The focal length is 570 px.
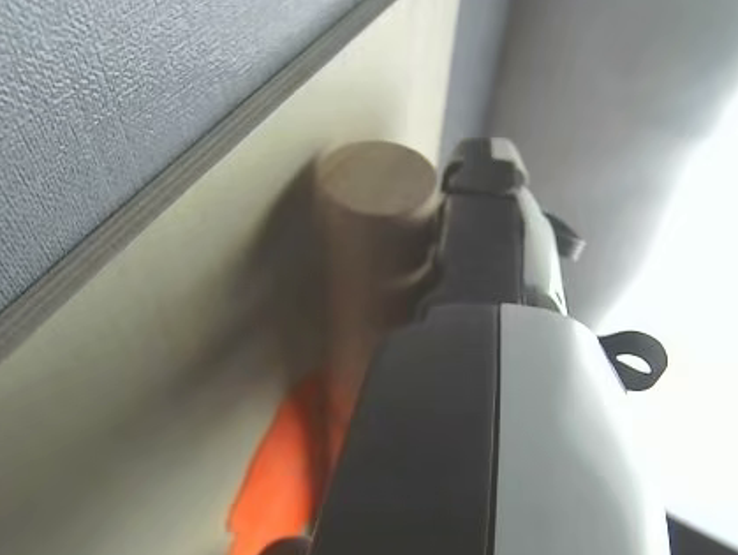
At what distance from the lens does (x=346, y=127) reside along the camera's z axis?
0.141 m

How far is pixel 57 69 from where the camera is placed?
0.248 ft

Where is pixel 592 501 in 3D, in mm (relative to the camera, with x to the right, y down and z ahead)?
(24, 24, 57)

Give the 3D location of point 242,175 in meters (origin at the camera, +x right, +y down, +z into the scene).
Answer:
(-0.023, -0.018, 0.110)

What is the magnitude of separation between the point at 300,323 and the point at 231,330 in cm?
3.3

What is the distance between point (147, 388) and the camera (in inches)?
4.14

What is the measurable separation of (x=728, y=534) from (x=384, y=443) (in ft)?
1.902

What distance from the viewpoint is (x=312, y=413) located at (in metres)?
0.194

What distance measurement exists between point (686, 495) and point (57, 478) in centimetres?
52.9

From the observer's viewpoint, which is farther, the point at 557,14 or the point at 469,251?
the point at 557,14

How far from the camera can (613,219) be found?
307mm

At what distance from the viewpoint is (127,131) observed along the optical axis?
90mm

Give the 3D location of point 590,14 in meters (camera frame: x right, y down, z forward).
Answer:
(0.092, -0.108, 0.246)

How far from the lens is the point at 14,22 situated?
69mm

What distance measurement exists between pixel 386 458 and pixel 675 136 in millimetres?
258

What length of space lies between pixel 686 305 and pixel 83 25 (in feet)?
1.126

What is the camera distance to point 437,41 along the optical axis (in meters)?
0.173

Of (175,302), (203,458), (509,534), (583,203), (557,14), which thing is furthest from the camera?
(583,203)

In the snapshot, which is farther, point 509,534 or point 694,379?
point 694,379

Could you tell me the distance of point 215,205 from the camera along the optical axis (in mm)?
106

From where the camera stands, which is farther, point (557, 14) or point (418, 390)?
point (557, 14)

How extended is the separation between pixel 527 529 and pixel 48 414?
0.072m

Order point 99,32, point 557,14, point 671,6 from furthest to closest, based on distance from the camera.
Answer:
point 557,14 → point 671,6 → point 99,32
